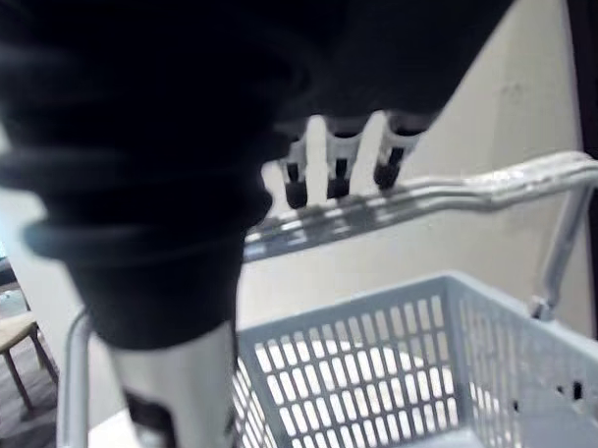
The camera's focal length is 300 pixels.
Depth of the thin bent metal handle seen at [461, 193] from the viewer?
128 mm
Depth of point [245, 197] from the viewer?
63 mm
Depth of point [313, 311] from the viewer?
284 mm
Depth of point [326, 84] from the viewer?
70 mm
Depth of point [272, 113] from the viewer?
62 mm
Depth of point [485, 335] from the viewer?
226 mm
